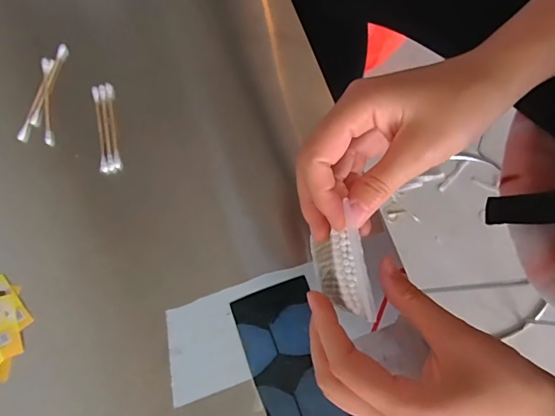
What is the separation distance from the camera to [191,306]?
1.038ft

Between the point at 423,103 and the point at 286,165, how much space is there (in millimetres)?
436

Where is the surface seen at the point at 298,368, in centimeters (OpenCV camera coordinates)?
(1.5, 11.7, 31.0)

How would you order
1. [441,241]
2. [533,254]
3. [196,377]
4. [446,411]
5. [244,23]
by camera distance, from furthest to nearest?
[441,241] → [244,23] → [533,254] → [196,377] → [446,411]

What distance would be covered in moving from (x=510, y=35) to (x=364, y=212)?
0.126 m

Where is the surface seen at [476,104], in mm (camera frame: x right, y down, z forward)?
(103, -54, 221)

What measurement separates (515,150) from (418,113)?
209 millimetres

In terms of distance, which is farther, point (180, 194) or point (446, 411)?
point (180, 194)

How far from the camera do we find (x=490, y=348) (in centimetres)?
22.7

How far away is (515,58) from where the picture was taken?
8.67 inches

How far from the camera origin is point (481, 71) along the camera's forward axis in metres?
0.222

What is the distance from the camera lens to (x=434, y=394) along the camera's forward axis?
0.212 metres

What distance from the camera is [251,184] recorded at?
2.146 feet

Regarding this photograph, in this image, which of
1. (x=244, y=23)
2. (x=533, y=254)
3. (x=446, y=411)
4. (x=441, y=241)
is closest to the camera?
(x=446, y=411)

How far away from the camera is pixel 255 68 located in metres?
0.612

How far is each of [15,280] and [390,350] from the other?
0.428 meters

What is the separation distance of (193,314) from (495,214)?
0.865 feet

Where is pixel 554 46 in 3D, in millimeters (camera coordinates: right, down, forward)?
(146, -85, 224)

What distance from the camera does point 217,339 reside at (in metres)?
0.313

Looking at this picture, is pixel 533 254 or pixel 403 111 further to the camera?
pixel 533 254

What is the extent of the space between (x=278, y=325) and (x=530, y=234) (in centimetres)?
23.2

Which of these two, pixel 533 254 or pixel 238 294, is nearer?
pixel 238 294

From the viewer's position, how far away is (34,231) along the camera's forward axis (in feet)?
1.743
